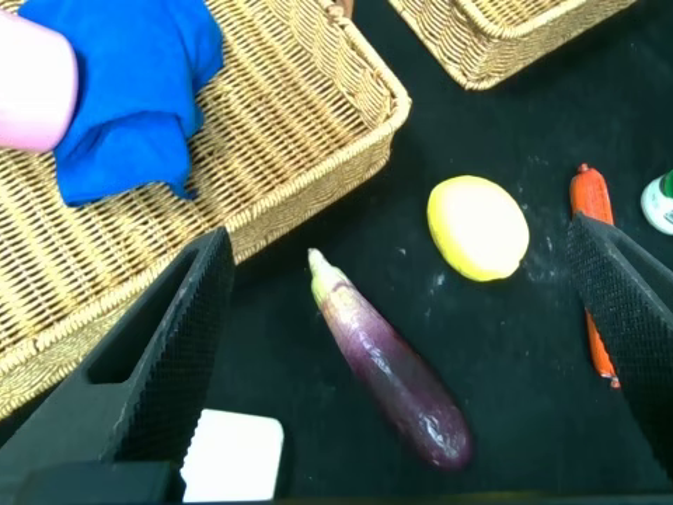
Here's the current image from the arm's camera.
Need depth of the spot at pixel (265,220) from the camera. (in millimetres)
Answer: roughly 296mm
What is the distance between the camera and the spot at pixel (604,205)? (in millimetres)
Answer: roughly 348mm
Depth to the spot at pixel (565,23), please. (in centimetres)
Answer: roughly 37.8cm
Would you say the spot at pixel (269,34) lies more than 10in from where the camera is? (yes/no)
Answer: yes
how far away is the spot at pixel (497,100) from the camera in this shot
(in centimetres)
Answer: roughly 40.3cm
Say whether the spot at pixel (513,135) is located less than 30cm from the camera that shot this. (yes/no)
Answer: no
